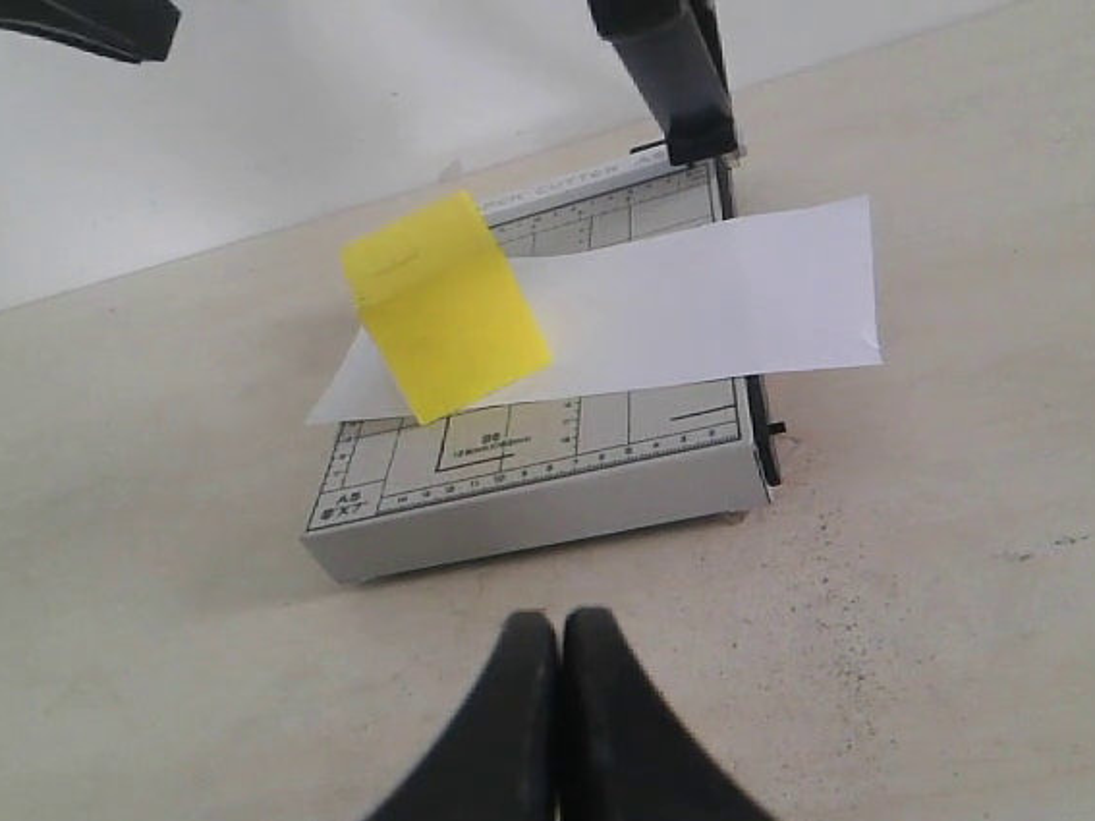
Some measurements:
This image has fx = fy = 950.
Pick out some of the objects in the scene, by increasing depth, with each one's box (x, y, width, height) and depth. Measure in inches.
- yellow sticky note: [342, 191, 208, 232]; 14.3 in
- white paper sheet: [309, 197, 572, 226]; 14.5 in

